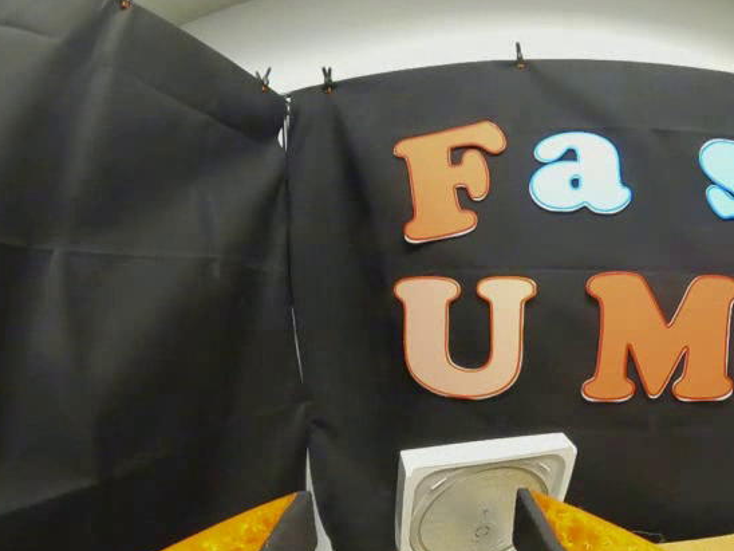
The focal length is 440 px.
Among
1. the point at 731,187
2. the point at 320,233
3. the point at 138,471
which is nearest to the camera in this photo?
the point at 138,471

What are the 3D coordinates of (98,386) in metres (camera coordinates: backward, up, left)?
(-0.576, -0.188, 0.445)

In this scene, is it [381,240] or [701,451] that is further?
[381,240]

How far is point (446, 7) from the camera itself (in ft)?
3.76

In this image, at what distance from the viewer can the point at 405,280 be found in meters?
1.03

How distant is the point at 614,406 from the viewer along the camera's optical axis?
0.77 m

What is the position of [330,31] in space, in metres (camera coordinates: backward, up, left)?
(-1.269, 0.973, 0.153)

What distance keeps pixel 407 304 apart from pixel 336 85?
0.80 m

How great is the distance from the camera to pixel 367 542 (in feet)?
3.28

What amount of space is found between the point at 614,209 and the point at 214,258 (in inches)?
35.10

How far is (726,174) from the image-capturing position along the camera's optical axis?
0.72 metres

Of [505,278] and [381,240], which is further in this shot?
[381,240]

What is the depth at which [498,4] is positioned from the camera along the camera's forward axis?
3.570 ft

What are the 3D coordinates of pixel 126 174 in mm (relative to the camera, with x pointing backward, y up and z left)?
(-689, 221, 450)

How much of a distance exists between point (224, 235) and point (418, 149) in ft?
1.77

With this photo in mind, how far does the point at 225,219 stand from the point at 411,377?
0.62 metres

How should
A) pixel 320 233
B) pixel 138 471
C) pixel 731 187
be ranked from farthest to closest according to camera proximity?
pixel 320 233
pixel 731 187
pixel 138 471

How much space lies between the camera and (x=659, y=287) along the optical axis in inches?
30.09

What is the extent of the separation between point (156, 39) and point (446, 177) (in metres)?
0.79

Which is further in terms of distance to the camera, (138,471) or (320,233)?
(320,233)

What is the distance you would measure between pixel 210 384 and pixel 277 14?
1519 millimetres

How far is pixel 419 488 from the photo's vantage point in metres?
0.41

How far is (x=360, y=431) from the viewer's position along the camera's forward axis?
1.05m
